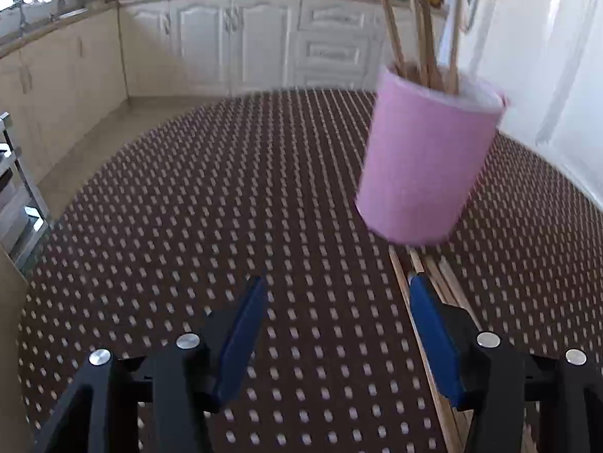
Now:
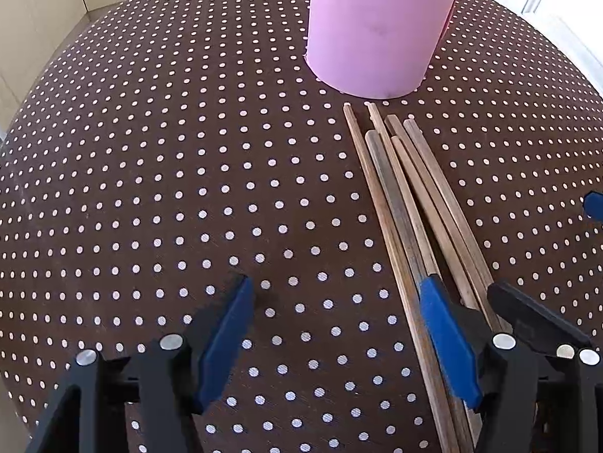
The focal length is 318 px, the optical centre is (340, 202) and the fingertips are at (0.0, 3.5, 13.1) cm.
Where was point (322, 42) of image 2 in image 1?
[373, 195]
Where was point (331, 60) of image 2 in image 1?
[380, 212]
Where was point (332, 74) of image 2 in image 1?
[380, 224]
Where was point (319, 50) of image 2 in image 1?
[370, 202]
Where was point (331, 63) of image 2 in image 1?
[380, 214]
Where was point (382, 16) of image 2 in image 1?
[424, 181]
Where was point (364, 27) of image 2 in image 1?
[410, 189]
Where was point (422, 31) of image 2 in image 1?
[455, 190]
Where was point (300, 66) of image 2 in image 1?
[352, 213]
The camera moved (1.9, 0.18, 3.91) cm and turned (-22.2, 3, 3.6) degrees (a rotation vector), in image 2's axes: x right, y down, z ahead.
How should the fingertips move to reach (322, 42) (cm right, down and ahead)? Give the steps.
Match in image 1: (373, 195)
Lens distortion: significant, but it mostly cancels in the depth
Corrected for the turn = (373, 195) rotated by (22.2, -3, -3.6) degrees = (354, 63)
Disparity in x = 354 - 322 = 32 px
Pixels from centre = 354 - 340 = 14 px
Depth = (focal length · move right - pixels from centre · move ahead) / disparity = (318 · 1.9 - 14 · 3.91) / 32 = (604.2 - 54.74) / 32 = 549.46 / 32 = 17.2 cm
Right of the camera ≈ -1.1 cm
Down from the camera ≈ -9.5 cm
From the fingertips = (right, down, depth) - fingertips = (-1.1, -9.5, 17.2) - (0.0, 3.5, 13.1) = (-1.1, -13.0, 4.1) cm
Between the fingers? no
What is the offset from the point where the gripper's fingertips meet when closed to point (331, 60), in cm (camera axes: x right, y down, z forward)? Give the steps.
Match in image 1: (380, 212)
Lens distortion: small
Corrected for the turn = (380, 212) rotated by (22.2, -3, -3.6) degrees = (362, 82)
Disparity in x = 362 - 331 = 31 px
Pixels from centre = 362 - 340 = 22 px
Depth = (focal length · move right - pixels from centre · move ahead) / disparity = (318 · 1.9 - 22 · 3.91) / 31 = (604.2 - 86.02) / 31 = 518.18 / 31 = 16.7 cm
Right of the camera ≈ -0.5 cm
Down from the camera ≈ -8.0 cm
From the fingertips = (right, down, depth) - fingertips = (-0.5, -8.0, 16.7) - (0.0, 3.5, 13.1) = (-0.5, -11.5, 3.6) cm
Between the fingers? no
